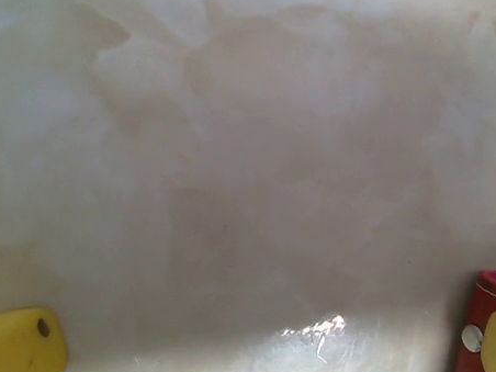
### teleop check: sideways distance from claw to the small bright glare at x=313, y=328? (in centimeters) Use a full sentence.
The off-center distance of the small bright glare at x=313, y=328 from the gripper centerline is 1cm right.

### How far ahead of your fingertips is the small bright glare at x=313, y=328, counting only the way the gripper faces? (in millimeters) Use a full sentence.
To be level with the small bright glare at x=313, y=328, the gripper must still advance 9mm.

